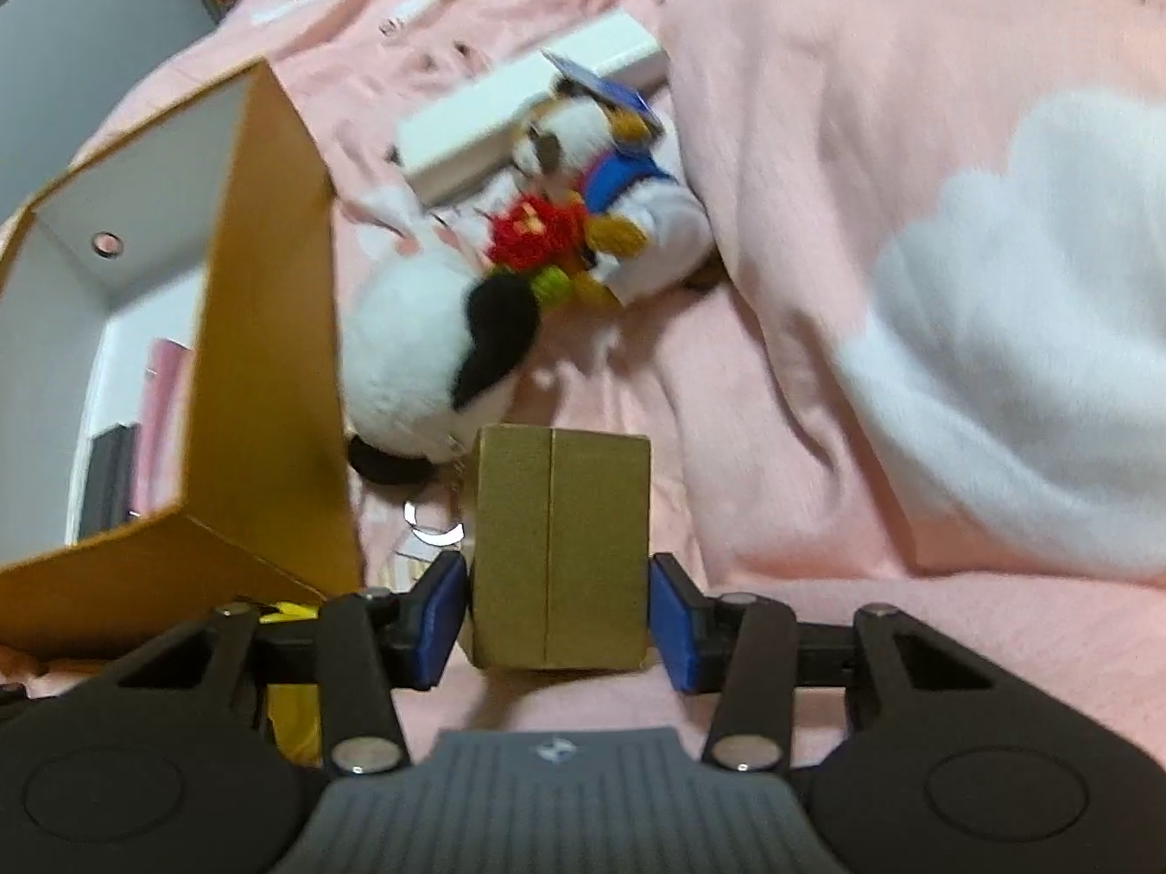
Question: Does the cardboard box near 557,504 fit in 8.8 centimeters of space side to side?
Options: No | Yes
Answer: Yes

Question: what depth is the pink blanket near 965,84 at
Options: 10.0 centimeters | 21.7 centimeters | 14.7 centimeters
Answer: 14.7 centimeters

